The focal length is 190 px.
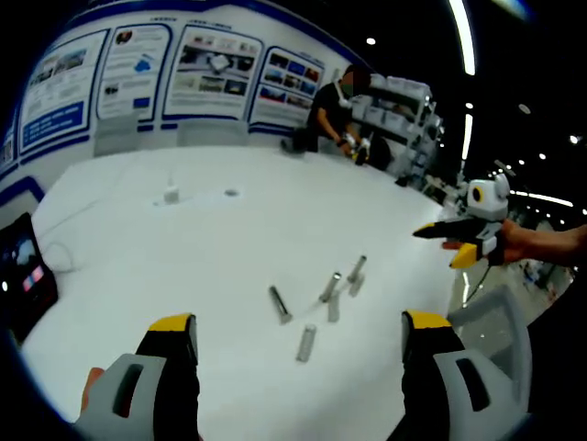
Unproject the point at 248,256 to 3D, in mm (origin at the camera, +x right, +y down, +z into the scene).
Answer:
(-84, 56, 330)

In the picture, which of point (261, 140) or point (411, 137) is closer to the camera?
point (411, 137)

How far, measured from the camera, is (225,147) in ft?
3.133

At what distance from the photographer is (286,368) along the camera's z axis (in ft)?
0.601

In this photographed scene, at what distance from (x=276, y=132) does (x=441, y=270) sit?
2.458m

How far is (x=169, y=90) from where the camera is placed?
4.078 ft

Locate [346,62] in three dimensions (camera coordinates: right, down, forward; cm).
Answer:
(78.7, -255.4, 221.6)

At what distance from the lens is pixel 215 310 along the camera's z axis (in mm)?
226

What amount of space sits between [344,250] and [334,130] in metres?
1.257

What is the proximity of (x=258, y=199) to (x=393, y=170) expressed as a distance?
2.229m

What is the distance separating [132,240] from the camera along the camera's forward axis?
0.265m

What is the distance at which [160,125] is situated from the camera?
140.9 centimetres

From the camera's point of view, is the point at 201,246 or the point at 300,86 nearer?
the point at 201,246

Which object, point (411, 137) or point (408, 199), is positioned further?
point (411, 137)

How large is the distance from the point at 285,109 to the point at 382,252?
2.405 metres

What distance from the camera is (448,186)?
14.678 ft

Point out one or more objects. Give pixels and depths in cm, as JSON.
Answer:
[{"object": "table", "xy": [275, 188], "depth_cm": 61.3}, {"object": "spring", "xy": [306, 342], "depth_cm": 22.1}]

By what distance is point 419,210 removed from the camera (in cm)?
93.0
